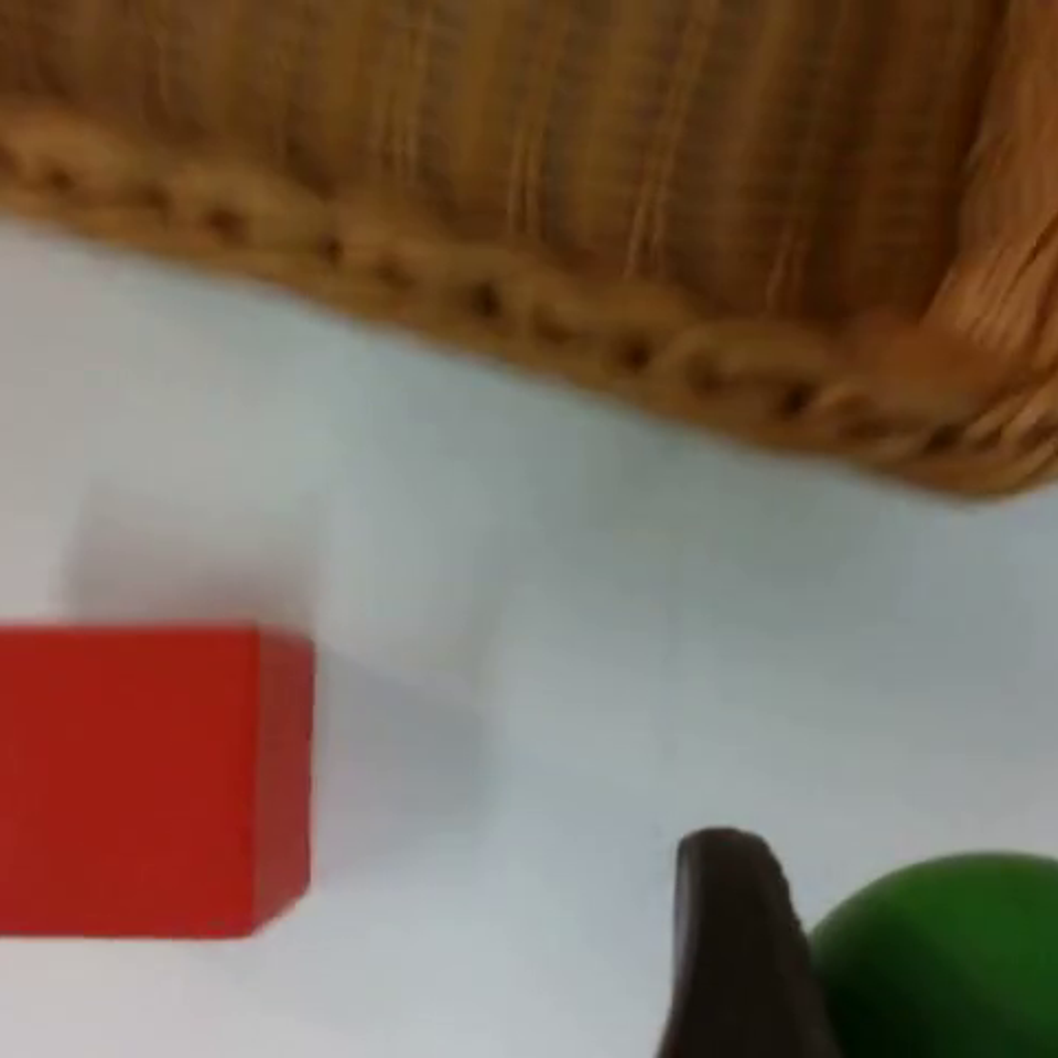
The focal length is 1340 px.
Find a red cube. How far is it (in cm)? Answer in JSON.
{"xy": [128, 781], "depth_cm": 20.2}
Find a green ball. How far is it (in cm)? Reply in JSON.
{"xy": [1003, 962], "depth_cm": 10.9}
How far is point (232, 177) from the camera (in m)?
0.201
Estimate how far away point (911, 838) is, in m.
0.249
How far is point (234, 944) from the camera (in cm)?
25.0
